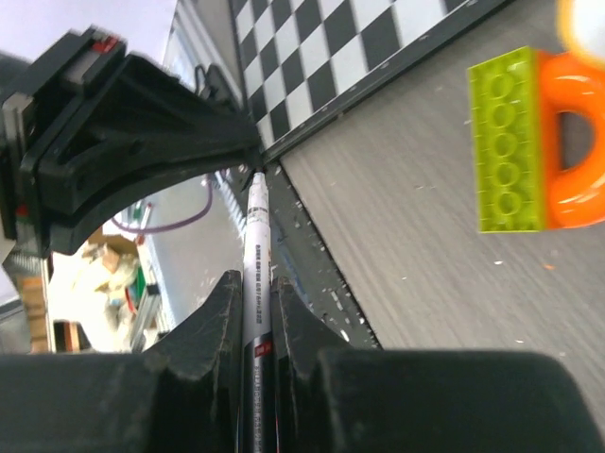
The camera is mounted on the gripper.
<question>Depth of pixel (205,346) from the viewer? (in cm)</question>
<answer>About 7.9 cm</answer>
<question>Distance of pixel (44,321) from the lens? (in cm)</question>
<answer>About 342.9 cm</answer>
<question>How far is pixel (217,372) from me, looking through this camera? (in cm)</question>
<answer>About 6.8 cm</answer>
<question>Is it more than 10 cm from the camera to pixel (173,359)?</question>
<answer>No</answer>
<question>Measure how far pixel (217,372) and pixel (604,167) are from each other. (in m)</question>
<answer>About 0.221 m</answer>
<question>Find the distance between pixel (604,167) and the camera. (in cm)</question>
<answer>About 21.1 cm</answer>
